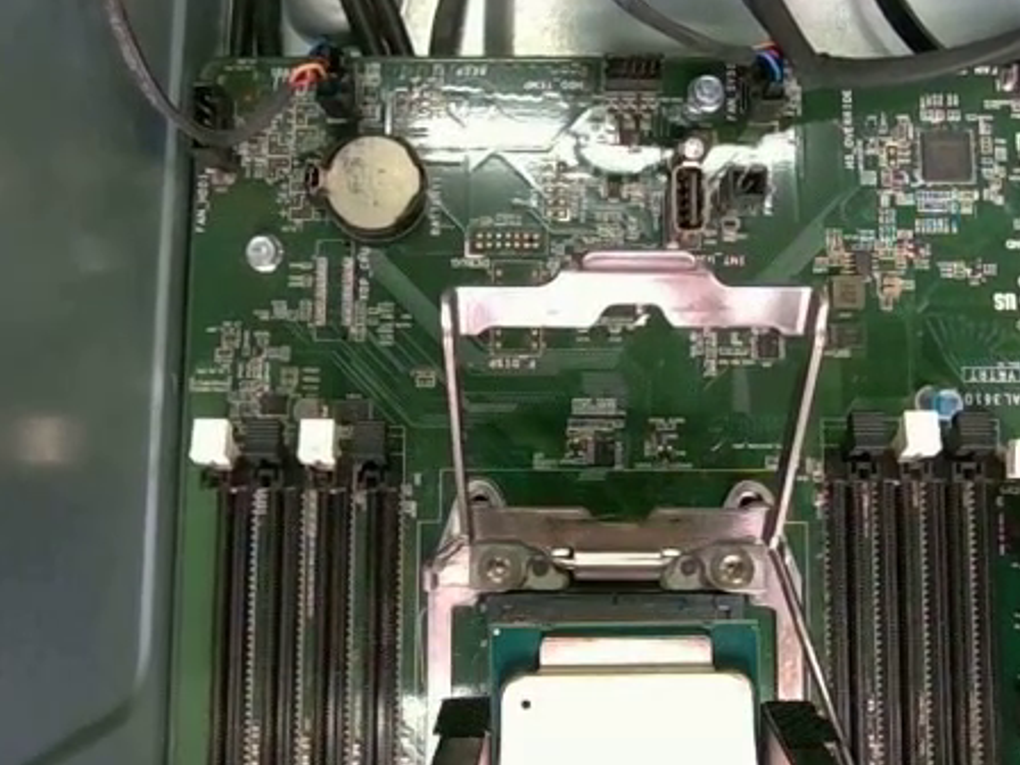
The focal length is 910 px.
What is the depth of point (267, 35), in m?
0.210
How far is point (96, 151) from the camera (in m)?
0.159
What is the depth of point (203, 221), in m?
0.191
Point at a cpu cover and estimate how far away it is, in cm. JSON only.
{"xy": [634, 281], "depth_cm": 13.9}
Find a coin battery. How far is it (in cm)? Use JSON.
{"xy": [374, 185], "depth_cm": 18.6}
